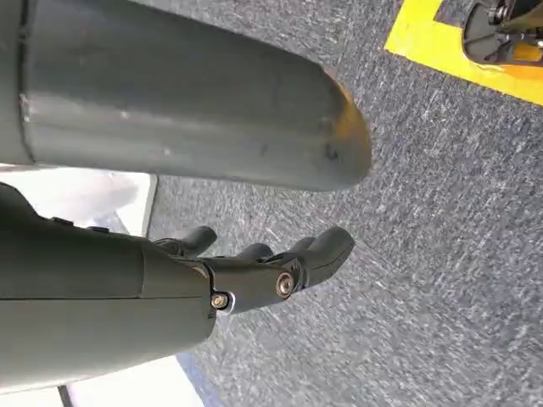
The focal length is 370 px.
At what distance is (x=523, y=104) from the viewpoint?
1.594ft

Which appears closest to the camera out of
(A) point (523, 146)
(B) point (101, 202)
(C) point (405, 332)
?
(A) point (523, 146)

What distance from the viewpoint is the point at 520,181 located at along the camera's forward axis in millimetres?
494

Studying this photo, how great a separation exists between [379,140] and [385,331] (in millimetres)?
334

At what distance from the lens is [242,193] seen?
35.84 inches

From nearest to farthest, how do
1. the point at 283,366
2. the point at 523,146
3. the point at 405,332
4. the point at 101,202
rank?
the point at 523,146, the point at 405,332, the point at 283,366, the point at 101,202

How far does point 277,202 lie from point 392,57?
36.7 centimetres

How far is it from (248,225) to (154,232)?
20.02 inches

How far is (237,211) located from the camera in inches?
36.50

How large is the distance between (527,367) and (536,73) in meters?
0.383

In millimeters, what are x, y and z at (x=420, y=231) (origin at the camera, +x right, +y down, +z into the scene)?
(235, 45, 596)

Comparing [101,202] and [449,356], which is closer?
[449,356]

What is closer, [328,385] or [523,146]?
[523,146]

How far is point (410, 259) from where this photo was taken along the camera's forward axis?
2.007 ft

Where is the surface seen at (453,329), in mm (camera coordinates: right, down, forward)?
(275, 192, 570)

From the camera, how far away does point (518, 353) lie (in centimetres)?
51.2

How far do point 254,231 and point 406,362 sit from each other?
0.425 m

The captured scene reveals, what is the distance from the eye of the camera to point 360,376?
69.9cm

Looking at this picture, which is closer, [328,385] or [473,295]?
[473,295]

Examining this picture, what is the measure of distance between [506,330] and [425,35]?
0.440 metres

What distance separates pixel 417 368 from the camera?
0.616 meters

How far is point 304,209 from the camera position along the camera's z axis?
769 mm

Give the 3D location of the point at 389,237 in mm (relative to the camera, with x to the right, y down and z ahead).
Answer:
(198, 58, 635)
